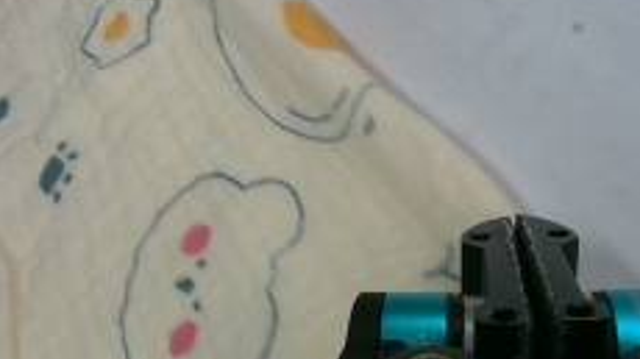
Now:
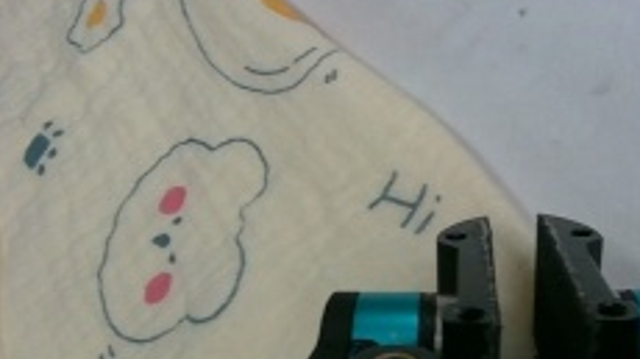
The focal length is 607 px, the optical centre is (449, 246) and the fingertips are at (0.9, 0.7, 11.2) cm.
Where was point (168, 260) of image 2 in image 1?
[193, 308]
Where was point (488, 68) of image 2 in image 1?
[540, 97]
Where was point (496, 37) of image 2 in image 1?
[548, 57]
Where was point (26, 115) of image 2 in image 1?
[40, 134]
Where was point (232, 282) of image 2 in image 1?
[264, 340]
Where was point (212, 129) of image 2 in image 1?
[244, 166]
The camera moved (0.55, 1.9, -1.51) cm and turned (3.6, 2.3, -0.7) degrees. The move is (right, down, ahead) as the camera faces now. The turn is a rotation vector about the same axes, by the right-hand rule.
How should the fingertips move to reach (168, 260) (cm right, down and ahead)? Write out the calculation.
Match in image 1: (193, 308)
Lens distortion: small
Corrected for the turn = (193, 308) rotated by (-3.6, -2.3, 0.7) degrees = (160, 345)
Shift in y = 345 - 260 = 85 px
Pixels from centre = 345 - 246 = 99 px
Depth = (focal length * move down - pixels from centre * move ahead) / shift = (607 * 1.9 - 99 * (-1.51)) / 85 = (1153.3 - (-149.49)) / 85 = 1302.79 / 85 = 15.3 cm
Right of the camera = (x - centre x) * depth / focal length = (168 - 449) * 15.3 / 607 = -7.1 cm
Down from the camera = (y - centre y) * depth / focal length = (260 - 246) * 15.3 / 607 = 0.4 cm
Offset = (right, down, depth) - fingertips = (-7.1, 0.4, 15.3) - (0.9, 0.7, 11.2) = (-8.0, -0.3, 4.1) cm
If I closed now, would that point be between the fingertips? no
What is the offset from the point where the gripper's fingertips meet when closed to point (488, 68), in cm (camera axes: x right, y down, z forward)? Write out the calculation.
Match in image 1: (540, 97)
Lens distortion: small
Corrected for the turn = (540, 97) rotated by (-3.6, -2.3, 0.7) degrees = (516, 138)
Shift in y = 138 - 68 = 70 px
Pixels from centre = 138 - 246 = -108 px
Depth = (focal length * move down - pixels from centre * move ahead) / shift = (607 * 1.9 - (-108) * (-1.51)) / 70 = (1153.3 - 163.08) / 70 = 990.22 / 70 = 14.1 cm
Right of the camera = (x - centre x) * depth / focal length = (488 - 449) * 14.1 / 607 = 0.9 cm
Down from the camera = (y - centre y) * depth / focal length = (68 - 246) * 14.1 / 607 = -4.1 cm
Offset = (right, down, depth) - fingertips = (0.9, -4.1, 14.1) - (0.9, 0.7, 11.2) = (0.0, -4.8, 2.9) cm
If I closed now, would that point be between the fingertips? no
